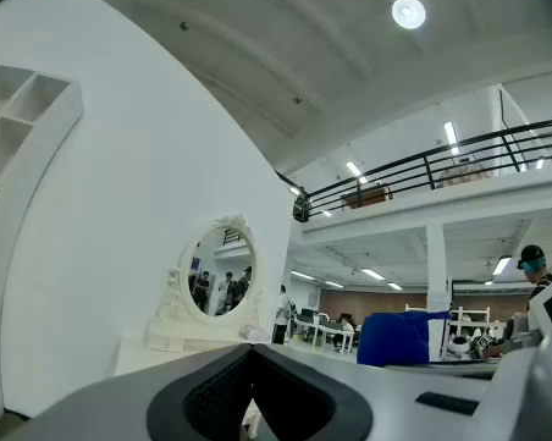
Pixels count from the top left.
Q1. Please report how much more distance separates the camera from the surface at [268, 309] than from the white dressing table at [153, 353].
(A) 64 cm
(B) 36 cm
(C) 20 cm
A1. A

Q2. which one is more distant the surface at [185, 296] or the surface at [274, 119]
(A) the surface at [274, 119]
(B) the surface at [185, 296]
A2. A

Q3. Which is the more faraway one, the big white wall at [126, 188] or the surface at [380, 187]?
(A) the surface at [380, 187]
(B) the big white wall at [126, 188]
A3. A

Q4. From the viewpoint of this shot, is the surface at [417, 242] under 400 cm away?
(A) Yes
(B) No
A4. A

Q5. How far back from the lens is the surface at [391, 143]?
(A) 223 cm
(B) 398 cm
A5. B

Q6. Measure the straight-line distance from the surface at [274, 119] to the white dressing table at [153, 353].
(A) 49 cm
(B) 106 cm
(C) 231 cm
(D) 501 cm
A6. D

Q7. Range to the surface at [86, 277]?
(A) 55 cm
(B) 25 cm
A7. A

